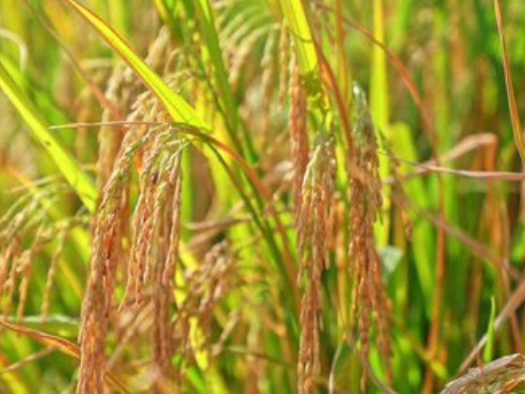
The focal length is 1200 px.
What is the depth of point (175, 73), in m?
0.708
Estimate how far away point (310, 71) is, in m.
0.693
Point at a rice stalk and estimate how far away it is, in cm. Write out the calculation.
Pixel: (365, 243)
Edge pixels: (362, 97), (365, 385)
Apparent size = sqrt((365 - 362)^2 + (385 - 97)^2) = 288 px
Real size ≈ 15.1 cm
Depth = focal length * real size / apparent size = 1200 * 15.1 / 288 = 62.9 cm
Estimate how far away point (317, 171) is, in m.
0.622
